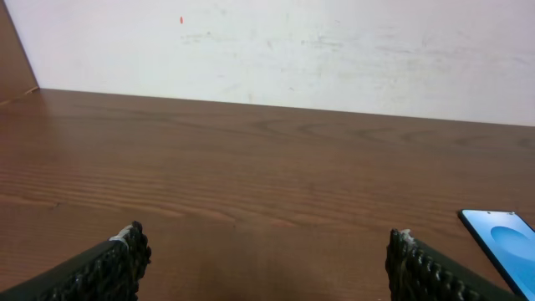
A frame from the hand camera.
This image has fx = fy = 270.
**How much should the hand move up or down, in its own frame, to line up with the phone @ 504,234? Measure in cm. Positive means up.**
-15.6

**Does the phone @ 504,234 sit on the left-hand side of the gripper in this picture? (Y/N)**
N

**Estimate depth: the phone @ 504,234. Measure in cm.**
31.7

